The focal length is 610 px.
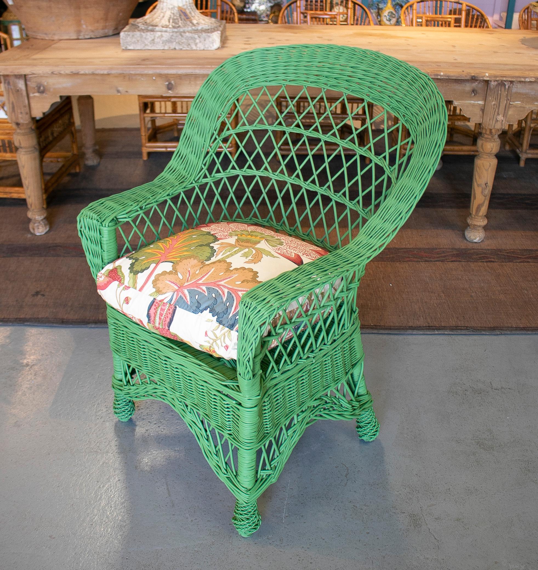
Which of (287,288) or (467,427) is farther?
(467,427)

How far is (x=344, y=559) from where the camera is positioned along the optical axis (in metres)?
1.40

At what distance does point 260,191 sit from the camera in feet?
10.5

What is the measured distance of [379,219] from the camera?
54.7 inches

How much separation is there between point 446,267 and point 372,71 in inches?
47.4

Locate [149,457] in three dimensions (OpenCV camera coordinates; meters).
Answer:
(-0.33, 0.47, 1.66)

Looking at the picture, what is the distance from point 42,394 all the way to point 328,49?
131 centimetres

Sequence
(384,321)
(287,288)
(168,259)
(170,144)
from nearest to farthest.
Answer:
(287,288) → (168,259) → (384,321) → (170,144)

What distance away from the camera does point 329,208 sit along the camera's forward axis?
3.07 metres

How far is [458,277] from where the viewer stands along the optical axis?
247cm

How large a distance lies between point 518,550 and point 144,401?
1.09 metres

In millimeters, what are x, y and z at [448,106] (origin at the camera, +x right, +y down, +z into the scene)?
(1086, -1078, 3684)

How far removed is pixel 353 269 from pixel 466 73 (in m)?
1.45

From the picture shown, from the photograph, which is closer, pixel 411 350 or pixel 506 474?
pixel 506 474

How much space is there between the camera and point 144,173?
3400mm

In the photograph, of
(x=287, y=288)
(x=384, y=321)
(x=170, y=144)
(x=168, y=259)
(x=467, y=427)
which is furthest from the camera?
(x=170, y=144)

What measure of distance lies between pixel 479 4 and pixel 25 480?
18.6 ft

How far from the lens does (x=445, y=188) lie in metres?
3.26

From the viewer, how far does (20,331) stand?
216cm

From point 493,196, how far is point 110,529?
252 centimetres

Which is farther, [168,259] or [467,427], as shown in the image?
[467,427]

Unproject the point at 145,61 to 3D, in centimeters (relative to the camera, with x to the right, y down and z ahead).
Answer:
(-50, -91, 248)

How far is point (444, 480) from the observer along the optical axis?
1599 millimetres
